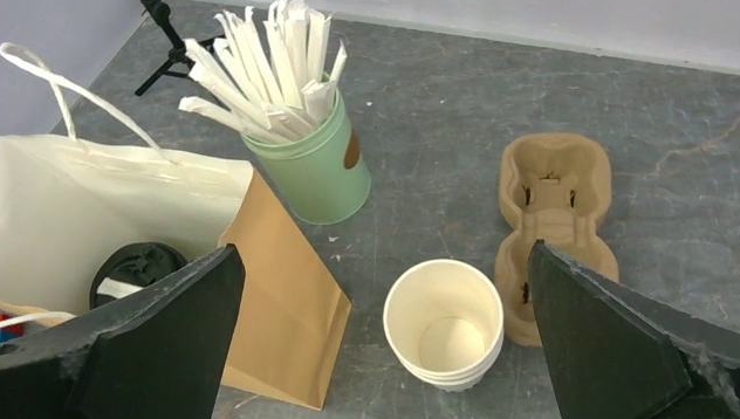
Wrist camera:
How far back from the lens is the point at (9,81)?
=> 78.1cm.
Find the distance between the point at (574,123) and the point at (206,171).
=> 45.0cm.
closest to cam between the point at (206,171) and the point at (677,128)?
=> The point at (206,171).
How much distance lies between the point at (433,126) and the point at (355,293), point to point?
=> 23.7cm.
